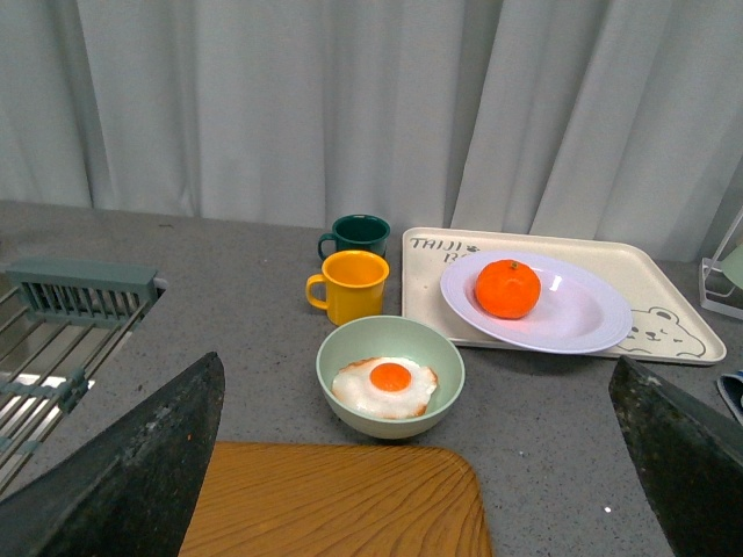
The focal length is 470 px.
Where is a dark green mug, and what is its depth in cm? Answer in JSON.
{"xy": [365, 232], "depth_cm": 64.1}
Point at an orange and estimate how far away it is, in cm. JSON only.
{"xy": [506, 287], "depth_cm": 53.9}
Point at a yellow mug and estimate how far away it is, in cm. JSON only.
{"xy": [354, 275], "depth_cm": 56.1}
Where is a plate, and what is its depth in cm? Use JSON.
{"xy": [582, 316], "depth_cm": 58.7}
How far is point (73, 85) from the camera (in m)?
0.69
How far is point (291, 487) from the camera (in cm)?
36.1
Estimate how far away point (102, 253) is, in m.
0.67
